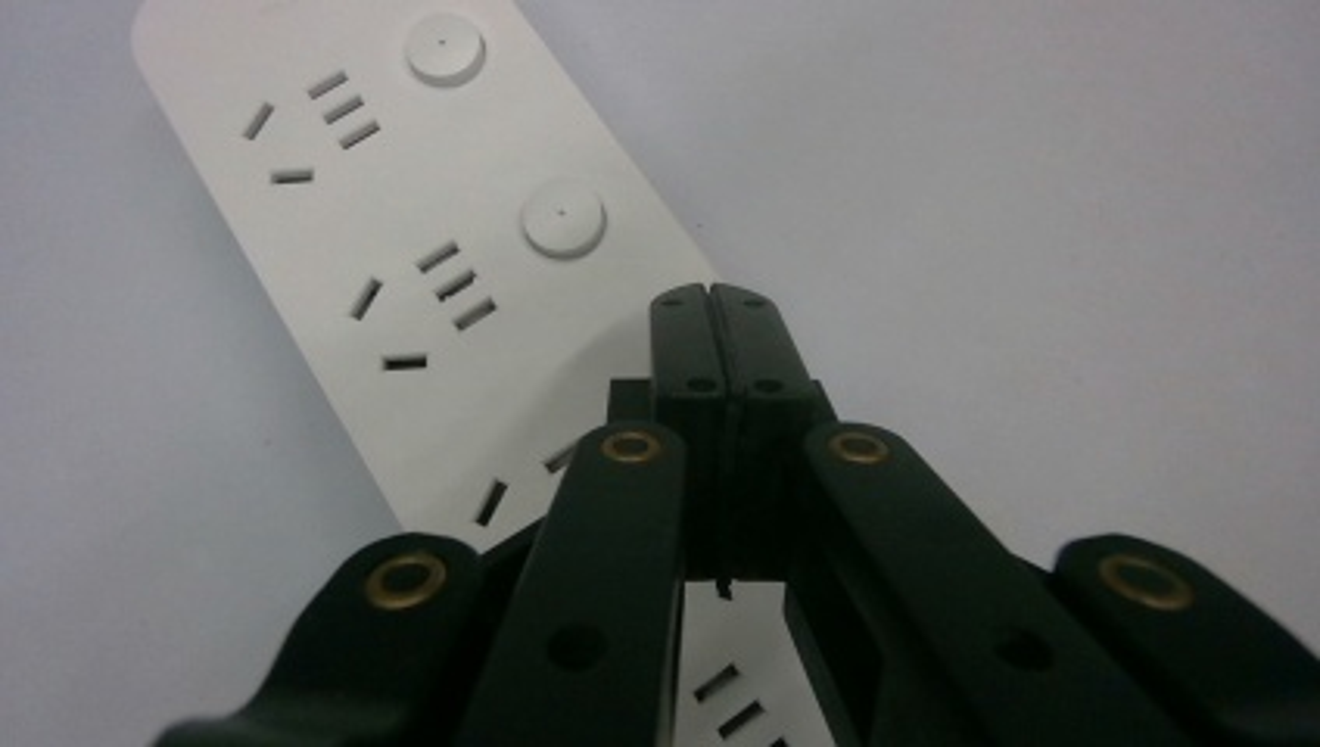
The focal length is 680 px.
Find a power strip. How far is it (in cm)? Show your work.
Position in the image: (459, 234)
Opposite edges: (274, 300), (594, 113)
Apparent size = √((594 - 274)² + (300 - 113)²) = 371 px
True size ≈ 6.8 cm
Distance from the camera = focal length · true size / apparent size = 680 · 6.8 / 371 = 12.5 cm
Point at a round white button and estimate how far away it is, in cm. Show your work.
Position in the image: (446, 45)
Opposite edges: (406, 49), (484, 49)
Apparent size = 484 - 406 = 78 px
True size ≈ 1.5 cm
Distance from the camera = focal length · true size / apparent size = 680 · 1.5 / 78 = 13.1 cm
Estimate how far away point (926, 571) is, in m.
0.06
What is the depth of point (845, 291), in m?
0.15
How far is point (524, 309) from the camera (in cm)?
11.9
